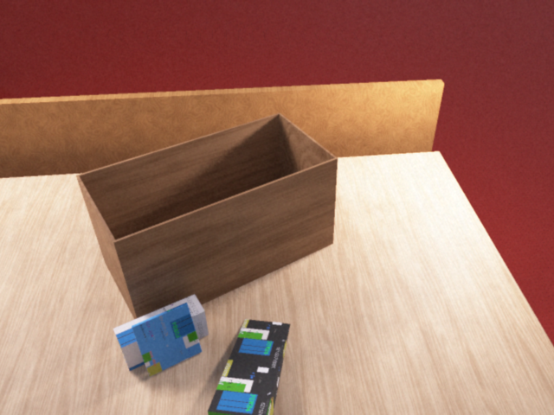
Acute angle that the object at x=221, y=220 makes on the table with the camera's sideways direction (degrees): 31
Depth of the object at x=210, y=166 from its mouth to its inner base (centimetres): 17
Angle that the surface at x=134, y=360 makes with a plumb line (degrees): 0
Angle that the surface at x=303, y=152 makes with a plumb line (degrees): 0
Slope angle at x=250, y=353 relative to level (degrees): 17
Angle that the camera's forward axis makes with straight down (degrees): 51
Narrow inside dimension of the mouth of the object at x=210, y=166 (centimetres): 16
